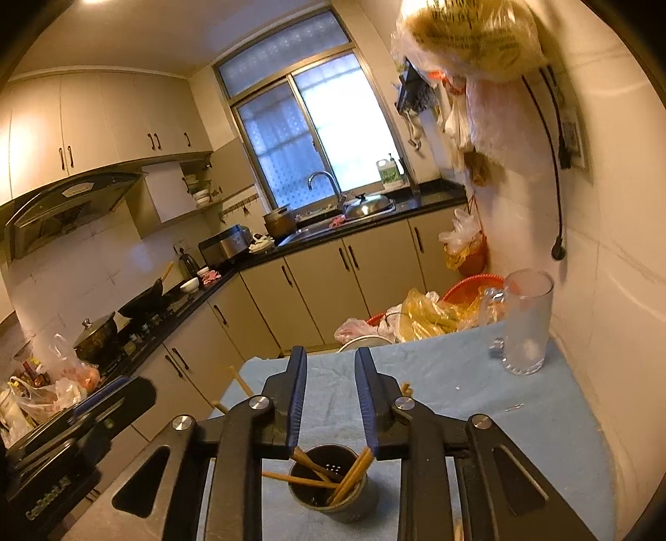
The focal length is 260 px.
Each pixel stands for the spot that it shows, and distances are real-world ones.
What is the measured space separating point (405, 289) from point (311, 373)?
41.02 inches

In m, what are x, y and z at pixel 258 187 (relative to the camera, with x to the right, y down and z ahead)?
(-0.560, -0.810, 1.902)

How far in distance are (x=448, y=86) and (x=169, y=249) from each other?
196.7 centimetres

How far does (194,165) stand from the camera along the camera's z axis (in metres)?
1.773

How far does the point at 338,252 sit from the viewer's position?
1413 mm

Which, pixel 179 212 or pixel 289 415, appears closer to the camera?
pixel 289 415

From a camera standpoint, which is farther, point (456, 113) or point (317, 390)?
point (456, 113)

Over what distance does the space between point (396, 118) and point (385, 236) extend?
947mm

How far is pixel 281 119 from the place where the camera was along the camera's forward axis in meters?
1.729

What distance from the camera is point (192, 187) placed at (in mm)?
1741

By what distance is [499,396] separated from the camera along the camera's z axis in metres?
0.296

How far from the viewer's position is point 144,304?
1.106 meters

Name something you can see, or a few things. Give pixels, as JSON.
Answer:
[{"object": "glass mug", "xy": [526, 325]}]

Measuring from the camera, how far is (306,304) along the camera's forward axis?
1626 millimetres

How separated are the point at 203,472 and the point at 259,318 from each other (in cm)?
173.6

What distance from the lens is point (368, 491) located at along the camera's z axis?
21.2 cm

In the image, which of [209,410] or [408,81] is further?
[209,410]

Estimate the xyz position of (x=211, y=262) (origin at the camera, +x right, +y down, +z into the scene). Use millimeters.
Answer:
(-794, -166, 1607)
